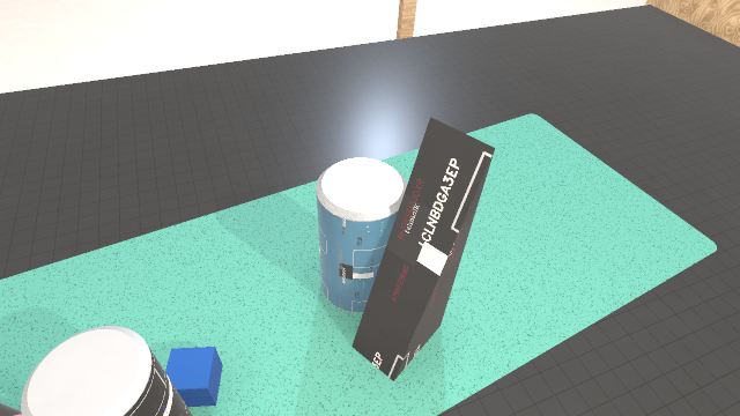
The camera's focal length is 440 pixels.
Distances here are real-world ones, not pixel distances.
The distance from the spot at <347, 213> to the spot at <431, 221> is 5.7cm.
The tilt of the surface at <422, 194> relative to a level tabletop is 71°.
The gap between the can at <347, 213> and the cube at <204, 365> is 9.7cm.
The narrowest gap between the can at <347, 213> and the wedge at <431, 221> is 0.4cm.
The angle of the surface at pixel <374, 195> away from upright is 90°.
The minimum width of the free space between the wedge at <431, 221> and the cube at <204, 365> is 10.0cm.
